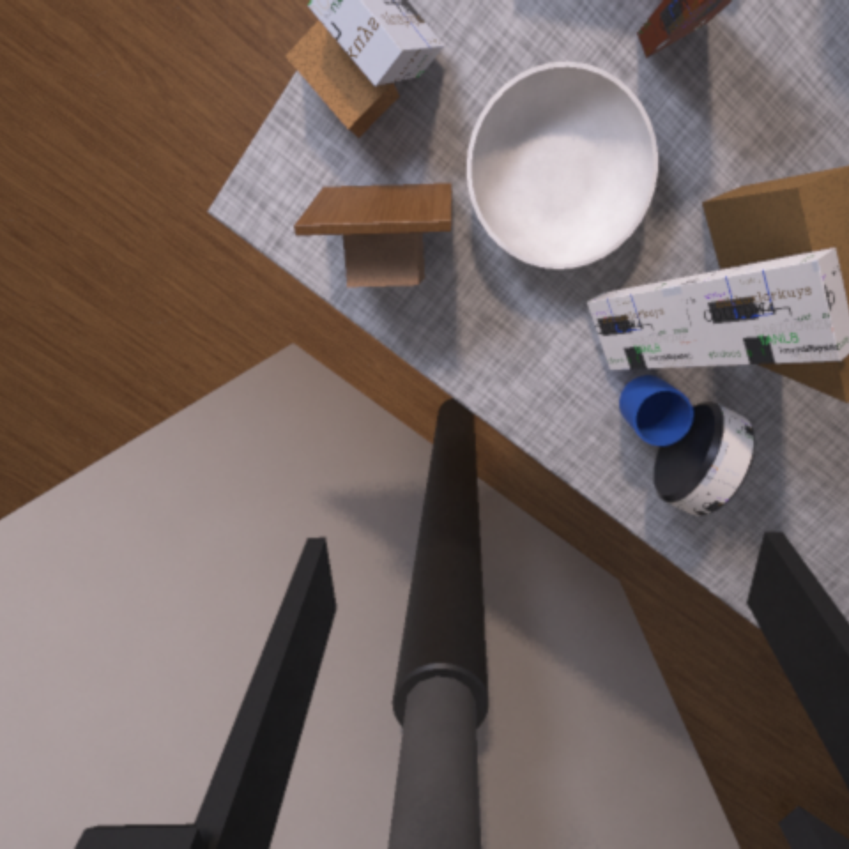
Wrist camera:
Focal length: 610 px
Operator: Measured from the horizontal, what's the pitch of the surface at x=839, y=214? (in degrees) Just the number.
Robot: 0
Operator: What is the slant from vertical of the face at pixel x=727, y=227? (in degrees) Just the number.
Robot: 0
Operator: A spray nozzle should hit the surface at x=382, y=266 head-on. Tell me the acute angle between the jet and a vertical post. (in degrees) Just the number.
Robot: 0
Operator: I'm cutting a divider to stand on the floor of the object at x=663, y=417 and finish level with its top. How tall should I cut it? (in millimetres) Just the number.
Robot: 42
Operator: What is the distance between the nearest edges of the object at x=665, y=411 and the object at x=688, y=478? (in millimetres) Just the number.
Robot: 5
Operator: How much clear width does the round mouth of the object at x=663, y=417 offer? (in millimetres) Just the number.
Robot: 41
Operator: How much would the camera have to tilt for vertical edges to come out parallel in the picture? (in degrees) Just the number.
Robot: 73
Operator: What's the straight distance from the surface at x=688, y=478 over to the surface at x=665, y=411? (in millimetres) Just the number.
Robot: 78
